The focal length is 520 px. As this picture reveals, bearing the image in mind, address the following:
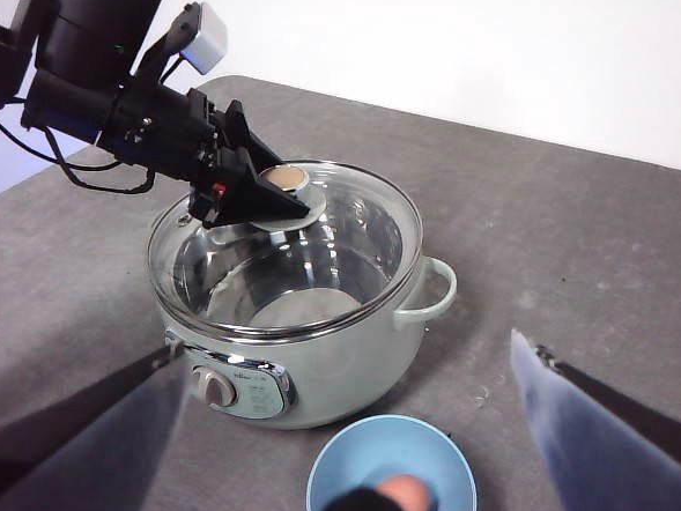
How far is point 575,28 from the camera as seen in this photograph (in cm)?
68.0

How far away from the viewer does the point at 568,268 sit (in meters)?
0.588

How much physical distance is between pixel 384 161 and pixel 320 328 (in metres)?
0.464

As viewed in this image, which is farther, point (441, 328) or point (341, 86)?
point (341, 86)

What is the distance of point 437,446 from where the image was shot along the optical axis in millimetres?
401

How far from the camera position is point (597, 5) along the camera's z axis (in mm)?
648

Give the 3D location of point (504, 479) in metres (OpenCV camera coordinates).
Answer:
(0.133, 0.181, 0.420)

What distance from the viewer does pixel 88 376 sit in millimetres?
538

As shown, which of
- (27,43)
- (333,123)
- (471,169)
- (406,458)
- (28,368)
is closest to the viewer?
(27,43)

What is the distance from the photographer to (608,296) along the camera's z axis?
0.551 meters

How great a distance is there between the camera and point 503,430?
45.1 cm

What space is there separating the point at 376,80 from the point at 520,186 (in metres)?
0.344

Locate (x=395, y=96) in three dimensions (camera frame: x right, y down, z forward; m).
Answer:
(0.097, -0.277, 0.905)

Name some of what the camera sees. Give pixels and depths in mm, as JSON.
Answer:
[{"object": "egg", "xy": [402, 494], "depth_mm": 382}]

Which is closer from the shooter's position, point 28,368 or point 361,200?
point 361,200

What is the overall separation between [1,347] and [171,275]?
0.271 m

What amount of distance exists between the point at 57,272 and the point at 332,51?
57.1 centimetres

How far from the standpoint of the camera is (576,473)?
103 mm
